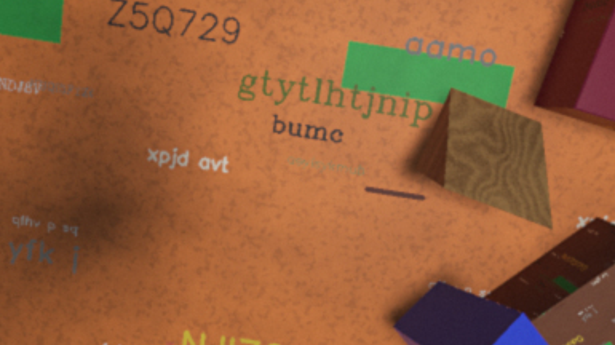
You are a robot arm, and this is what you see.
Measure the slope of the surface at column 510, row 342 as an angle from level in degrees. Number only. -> 18
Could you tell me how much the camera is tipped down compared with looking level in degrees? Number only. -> 80
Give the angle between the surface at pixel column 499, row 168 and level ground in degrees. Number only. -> 47
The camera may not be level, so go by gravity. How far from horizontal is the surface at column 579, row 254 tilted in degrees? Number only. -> 90
